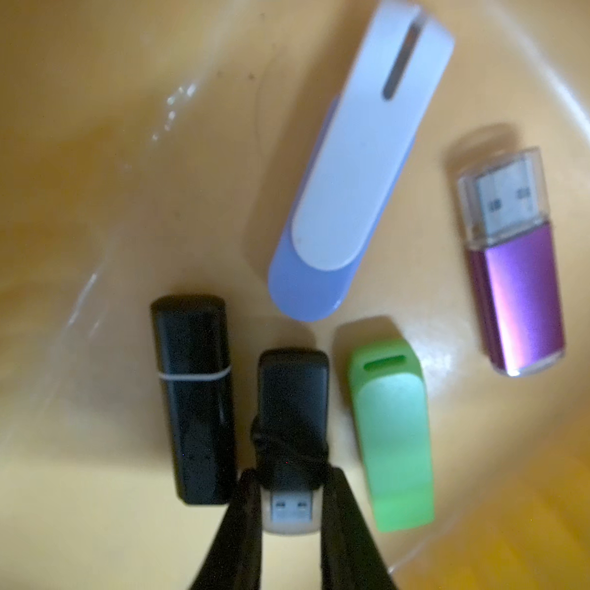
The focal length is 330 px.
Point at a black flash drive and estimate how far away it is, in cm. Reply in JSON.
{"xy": [190, 320], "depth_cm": 7.8}
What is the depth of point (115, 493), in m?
0.10
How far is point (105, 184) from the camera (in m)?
0.07
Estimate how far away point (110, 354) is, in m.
0.09
